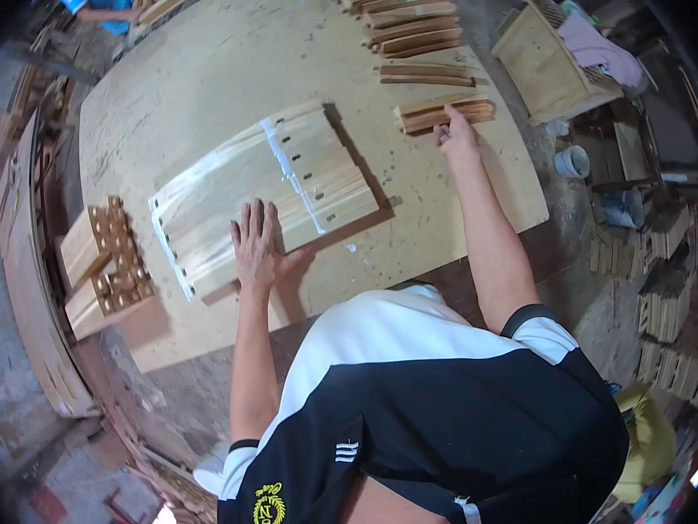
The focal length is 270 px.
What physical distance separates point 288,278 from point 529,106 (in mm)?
1651

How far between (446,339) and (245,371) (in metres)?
0.316

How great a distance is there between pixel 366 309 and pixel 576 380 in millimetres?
281

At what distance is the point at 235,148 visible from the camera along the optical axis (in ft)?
1.572

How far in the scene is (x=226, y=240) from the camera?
1.638 feet

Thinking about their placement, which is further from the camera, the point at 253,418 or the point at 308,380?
the point at 253,418

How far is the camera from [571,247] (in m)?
1.321

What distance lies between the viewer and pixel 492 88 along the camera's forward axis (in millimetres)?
479

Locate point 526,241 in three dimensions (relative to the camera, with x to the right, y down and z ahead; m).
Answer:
(1.062, -0.137, 1.348)

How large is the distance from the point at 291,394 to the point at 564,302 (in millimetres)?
1861

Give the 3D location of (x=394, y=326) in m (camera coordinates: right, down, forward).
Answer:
(0.053, 0.075, 0.304)

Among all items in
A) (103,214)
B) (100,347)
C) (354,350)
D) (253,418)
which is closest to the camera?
(354,350)

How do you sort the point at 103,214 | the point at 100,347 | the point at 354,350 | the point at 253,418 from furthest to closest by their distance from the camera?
the point at 100,347, the point at 103,214, the point at 253,418, the point at 354,350

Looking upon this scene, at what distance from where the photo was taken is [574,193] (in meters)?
1.269

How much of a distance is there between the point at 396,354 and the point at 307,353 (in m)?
0.143

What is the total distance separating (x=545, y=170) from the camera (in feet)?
4.168

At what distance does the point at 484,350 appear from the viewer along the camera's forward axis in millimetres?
228

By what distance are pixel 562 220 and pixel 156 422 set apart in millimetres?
3378

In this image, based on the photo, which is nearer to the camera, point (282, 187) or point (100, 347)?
point (282, 187)

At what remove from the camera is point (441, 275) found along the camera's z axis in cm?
128.0

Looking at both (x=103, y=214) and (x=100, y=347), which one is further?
(x=100, y=347)

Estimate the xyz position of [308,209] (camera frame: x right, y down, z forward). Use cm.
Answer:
(-7.4, -9.7, 48.8)

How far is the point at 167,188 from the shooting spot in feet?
1.613
